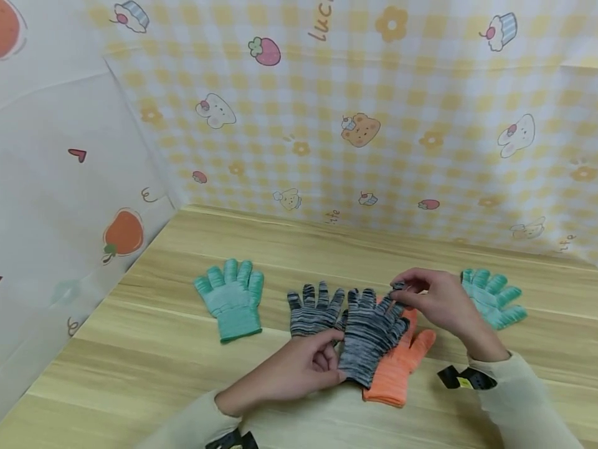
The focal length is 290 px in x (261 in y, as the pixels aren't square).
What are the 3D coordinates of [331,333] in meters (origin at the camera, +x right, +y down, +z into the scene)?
(0.048, 0.179, 0.425)

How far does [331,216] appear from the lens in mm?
691

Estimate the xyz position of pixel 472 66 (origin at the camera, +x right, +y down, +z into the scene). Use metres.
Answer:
(0.220, -0.222, 0.351)

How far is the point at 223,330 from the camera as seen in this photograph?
515 millimetres

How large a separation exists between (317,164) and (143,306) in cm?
44.0

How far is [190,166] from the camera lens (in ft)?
2.168

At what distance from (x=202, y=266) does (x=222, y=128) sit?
306 mm

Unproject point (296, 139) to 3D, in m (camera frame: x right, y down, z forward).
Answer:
(-0.005, -0.176, 0.545)

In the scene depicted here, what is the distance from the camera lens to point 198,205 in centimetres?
75.5

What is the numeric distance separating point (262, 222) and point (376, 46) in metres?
0.462

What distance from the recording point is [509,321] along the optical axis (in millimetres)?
506

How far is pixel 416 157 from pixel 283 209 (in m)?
0.337

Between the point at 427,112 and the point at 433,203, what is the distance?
8.69 inches

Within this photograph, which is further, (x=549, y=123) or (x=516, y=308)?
(x=516, y=308)

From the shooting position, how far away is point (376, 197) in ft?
1.975

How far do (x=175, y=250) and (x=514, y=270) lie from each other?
740 mm

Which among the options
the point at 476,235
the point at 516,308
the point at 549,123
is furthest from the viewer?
the point at 476,235

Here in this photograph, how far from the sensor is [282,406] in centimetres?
42.8

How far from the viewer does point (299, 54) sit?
1.380 ft

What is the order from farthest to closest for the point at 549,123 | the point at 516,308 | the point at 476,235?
the point at 476,235 > the point at 516,308 > the point at 549,123

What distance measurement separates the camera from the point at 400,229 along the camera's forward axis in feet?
2.217

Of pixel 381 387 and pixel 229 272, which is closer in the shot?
pixel 381 387

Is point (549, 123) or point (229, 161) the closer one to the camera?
point (549, 123)
